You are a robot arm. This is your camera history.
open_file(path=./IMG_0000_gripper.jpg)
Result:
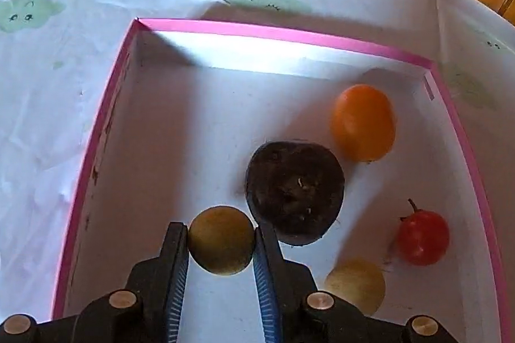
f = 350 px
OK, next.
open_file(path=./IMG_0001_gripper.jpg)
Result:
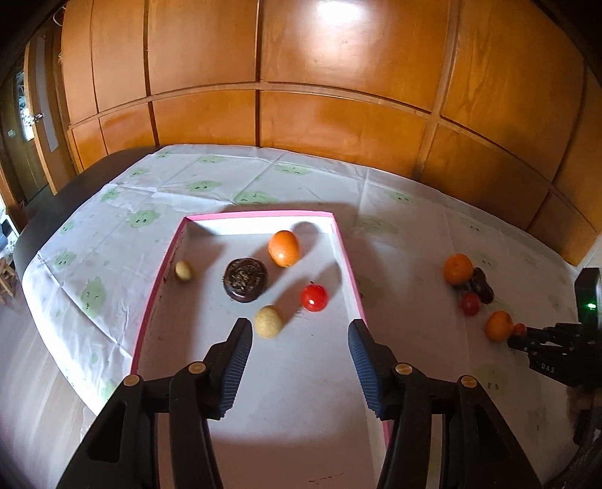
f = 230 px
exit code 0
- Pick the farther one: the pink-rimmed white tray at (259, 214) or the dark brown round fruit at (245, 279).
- The pink-rimmed white tray
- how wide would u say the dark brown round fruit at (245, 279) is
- ~4.2 cm
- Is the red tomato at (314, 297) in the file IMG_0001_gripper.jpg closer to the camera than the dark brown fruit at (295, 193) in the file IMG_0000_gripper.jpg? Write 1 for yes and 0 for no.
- 0
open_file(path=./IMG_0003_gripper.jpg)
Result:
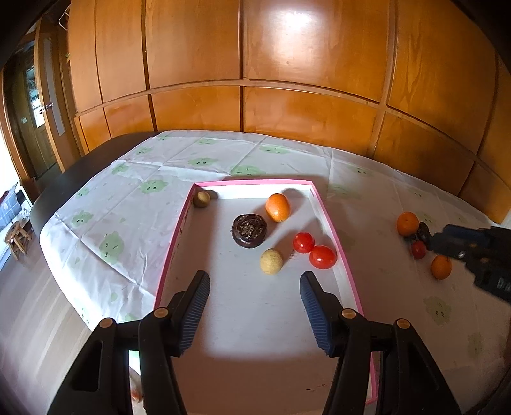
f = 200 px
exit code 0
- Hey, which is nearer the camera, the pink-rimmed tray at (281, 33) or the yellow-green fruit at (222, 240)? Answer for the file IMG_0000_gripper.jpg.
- The yellow-green fruit
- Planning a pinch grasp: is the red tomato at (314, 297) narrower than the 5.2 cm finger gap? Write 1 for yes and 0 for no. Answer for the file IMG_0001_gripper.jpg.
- 1
